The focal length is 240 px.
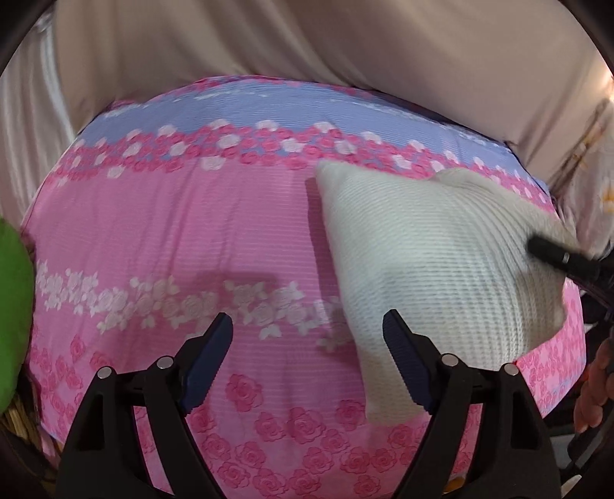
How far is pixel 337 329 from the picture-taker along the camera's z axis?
9.22 inches

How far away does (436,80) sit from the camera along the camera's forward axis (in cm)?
36.5

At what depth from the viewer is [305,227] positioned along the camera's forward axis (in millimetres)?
285

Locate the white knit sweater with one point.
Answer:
(434, 269)

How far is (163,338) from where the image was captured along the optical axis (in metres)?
0.197

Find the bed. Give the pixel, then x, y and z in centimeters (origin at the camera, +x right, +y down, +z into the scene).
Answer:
[161,238], at (-17.5, -1.3, 24.7)

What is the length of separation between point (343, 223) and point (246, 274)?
11.5cm

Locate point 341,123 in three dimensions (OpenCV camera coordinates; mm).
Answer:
(67, -240, 402)

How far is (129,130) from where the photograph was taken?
1.125 feet

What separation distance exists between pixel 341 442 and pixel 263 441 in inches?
3.06

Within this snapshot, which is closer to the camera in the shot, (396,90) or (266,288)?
(266,288)

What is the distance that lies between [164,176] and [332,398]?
36.1 centimetres

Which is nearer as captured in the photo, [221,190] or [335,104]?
[221,190]

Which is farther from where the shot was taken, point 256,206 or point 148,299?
point 256,206

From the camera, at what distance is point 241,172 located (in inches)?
12.29

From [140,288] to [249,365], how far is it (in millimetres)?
149

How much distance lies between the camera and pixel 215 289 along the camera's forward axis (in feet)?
0.767

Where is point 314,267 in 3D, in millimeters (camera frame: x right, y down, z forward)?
(9, 20, 262)

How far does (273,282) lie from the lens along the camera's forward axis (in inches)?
9.76
